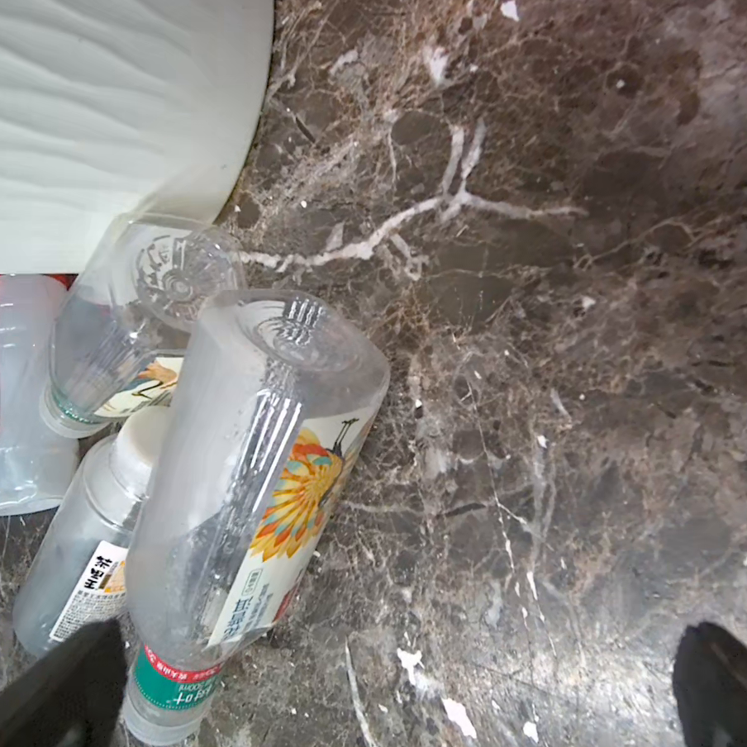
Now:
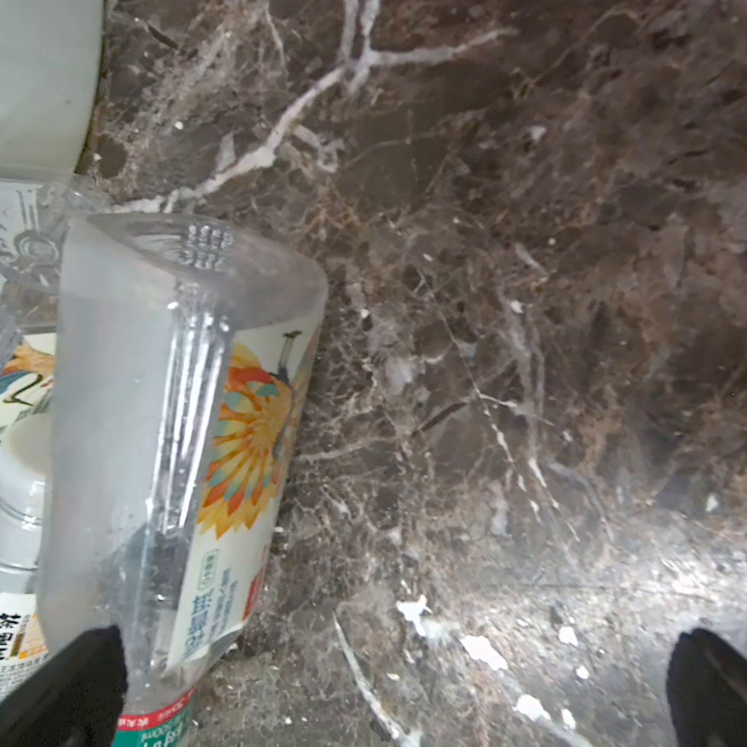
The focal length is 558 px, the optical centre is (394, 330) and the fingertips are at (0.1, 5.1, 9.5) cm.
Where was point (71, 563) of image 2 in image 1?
[155, 543]
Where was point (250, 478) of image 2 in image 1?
[296, 522]
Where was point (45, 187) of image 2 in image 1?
[193, 234]
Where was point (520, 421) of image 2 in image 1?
[526, 536]
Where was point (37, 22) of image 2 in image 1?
[213, 107]
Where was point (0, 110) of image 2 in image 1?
[172, 171]
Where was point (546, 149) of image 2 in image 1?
[592, 318]
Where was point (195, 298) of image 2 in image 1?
[280, 386]
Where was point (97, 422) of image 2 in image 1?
[194, 449]
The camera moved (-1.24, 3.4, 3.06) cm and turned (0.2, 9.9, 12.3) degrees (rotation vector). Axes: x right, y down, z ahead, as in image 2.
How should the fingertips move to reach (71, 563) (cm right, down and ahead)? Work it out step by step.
Match in image 1: (155, 543)
Lens distortion: small
Corrected for the turn = (155, 543) rotated by (-0.2, -9.9, -12.3) degrees = (89, 625)
Parallax in y = 625 - 563 = 62 px
Pixels from centre = 625 - 330 = 295 px
Depth = (focal length * move down - pixels from centre * move ahead) / parallax = (558 * 3.4 - 295 * 3.06) / 62 = (1897.2 - 902.7) / 62 = 994.5 / 62 = 16.0 cm
Right of the camera ≈ -9.2 cm
Down from the camera ≈ 6.3 cm
From the fingertips = (right, down, depth) - fingertips = (-9.2, 6.3, 16.0) - (0.1, 5.1, 9.5) = (-9.3, 1.2, 6.5) cm
If I closed now, would that point be between the fingertips? no
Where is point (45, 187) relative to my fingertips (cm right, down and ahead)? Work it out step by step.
Match in image 1: (193, 234)
Lens distortion: small
Corrected for the turn = (193, 234) rotated by (-0.2, -9.9, -12.3) degrees = (59, 288)
Parallax in y = 288 - 187 = 101 px
Pixels from centre = 288 - 330 = -42 px
Depth = (focal length * move down - pixels from centre * move ahead) / parallax = (558 * 3.4 - (-42) * 3.06) / 101 = (1897.2 - (-128.52)) / 101 = 2025.72 / 101 = 20.1 cm
Right of the camera ≈ -12.6 cm
Down from the camera ≈ -4.8 cm
From the fingertips = (right, down, depth) - fingertips = (-12.6, -4.8, 20.1) - (0.1, 5.1, 9.5) = (-12.7, -9.9, 10.6) cm
If I closed now, would that point be between the fingertips? no
